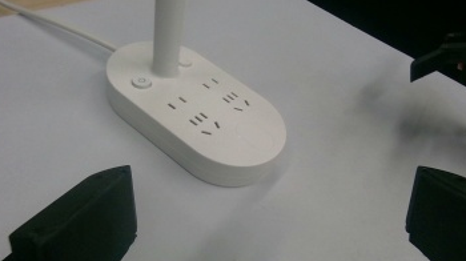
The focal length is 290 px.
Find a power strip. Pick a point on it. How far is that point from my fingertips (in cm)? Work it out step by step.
Where the fingertips would meet: pixel (269, 173), depth ≈ 11.2 cm
Power strip: pixel (205, 119), depth ≈ 24.0 cm
Forward = object depth - fingertip depth = 24.0 - 11.2 = 12.8 cm
Right of the fingertips ≈ -4.1 cm
Down from the fingertips ≈ -3.8 cm
Straight-line distance = sqrt(forward^2 + right^2 + down^2) = sqrt(12.8^2 + (-4.1)^2 + (-3.8)^2) = 14.0 cm
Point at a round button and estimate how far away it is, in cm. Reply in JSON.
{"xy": [140, 80], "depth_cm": 24.5}
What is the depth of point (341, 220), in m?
0.25
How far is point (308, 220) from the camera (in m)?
0.24
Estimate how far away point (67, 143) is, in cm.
22.5
